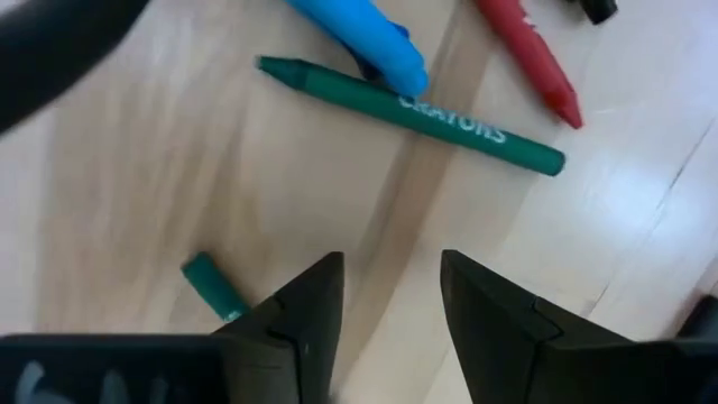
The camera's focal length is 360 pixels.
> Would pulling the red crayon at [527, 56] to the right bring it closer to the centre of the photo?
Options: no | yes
no
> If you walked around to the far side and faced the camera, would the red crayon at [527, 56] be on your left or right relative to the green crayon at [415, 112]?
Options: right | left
left
